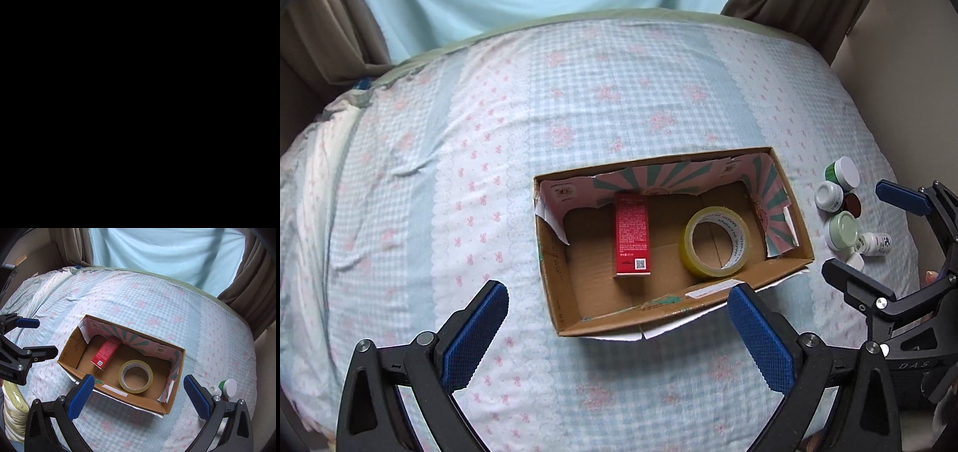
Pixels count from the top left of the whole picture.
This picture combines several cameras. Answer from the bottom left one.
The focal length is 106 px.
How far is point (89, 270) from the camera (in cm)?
61.9
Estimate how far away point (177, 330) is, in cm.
39.2
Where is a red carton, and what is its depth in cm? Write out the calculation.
Location: (105, 352)
Edge pixels: (96, 366), (117, 338)
Apparent size = sqrt((117 - 96)^2 + (366 - 338)^2) = 35 px
Actual size ≈ 10.5 cm
Depth = focal length * actual size / apparent size = 106 * 10.5 / 35 = 31.8 cm
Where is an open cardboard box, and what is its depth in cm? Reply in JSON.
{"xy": [69, 352], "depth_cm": 26.8}
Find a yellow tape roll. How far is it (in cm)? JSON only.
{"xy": [135, 376], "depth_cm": 32.1}
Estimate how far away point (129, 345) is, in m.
0.347
